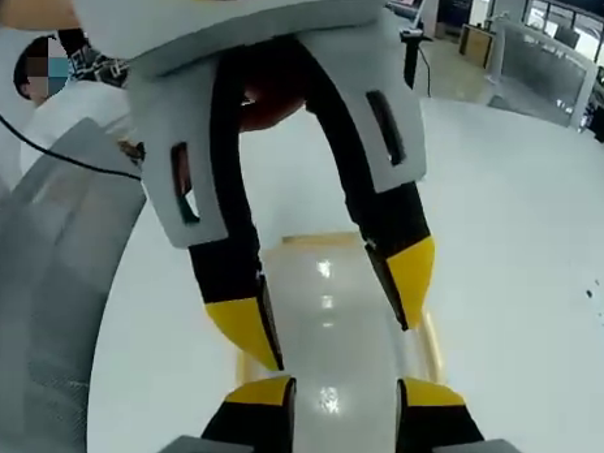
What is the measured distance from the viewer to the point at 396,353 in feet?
0.638

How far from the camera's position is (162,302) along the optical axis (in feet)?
0.827

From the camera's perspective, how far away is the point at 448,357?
183mm

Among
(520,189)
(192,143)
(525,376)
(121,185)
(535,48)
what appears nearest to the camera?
(192,143)

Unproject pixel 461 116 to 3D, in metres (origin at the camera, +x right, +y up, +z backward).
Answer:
(0.308, 0.228, -0.448)

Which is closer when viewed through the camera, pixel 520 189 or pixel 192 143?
pixel 192 143

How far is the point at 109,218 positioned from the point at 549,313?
548mm

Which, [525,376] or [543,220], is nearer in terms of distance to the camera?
[525,376]

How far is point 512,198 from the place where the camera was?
29.2 cm

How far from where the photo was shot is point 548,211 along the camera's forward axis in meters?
0.270

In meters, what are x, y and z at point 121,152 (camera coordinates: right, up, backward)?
(-0.284, 0.117, -0.351)

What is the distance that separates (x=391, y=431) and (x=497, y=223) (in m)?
0.260

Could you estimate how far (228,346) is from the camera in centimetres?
21.6

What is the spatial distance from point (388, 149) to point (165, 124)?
76mm

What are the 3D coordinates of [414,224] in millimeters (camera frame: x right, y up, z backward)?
(41, 1, -94)

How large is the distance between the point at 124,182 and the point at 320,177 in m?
0.293

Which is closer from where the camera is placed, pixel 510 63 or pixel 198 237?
pixel 198 237

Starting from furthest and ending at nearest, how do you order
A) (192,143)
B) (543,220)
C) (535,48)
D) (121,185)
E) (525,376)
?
(535,48), (121,185), (543,220), (525,376), (192,143)

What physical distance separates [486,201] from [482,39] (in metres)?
4.397

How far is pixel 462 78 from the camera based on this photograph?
2.420m

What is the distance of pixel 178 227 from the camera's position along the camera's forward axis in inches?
3.47

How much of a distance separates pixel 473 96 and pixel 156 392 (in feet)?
9.636

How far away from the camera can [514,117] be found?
0.459 meters
